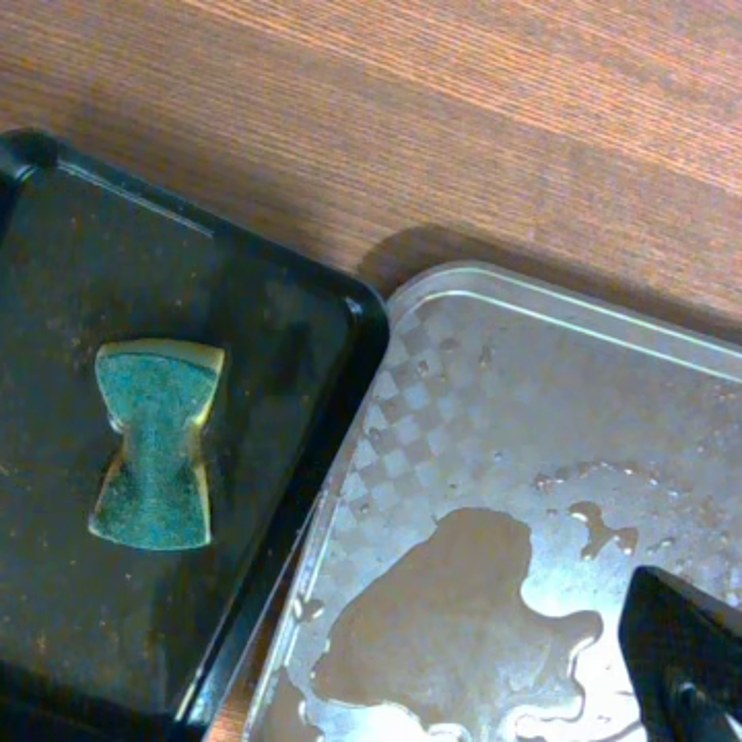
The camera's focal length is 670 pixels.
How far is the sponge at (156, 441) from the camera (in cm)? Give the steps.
Actual size ≈ 9.4 cm
Edge pixels: (152, 549), (160, 341)
Apparent size = sqrt((160 - 152)^2 + (549 - 341)^2) = 208 px
Depth = focal length * actual size / apparent size = 670 * 9.4 / 208 = 30.3 cm
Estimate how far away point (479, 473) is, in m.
0.343
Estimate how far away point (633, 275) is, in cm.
33.8
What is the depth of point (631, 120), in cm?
32.8
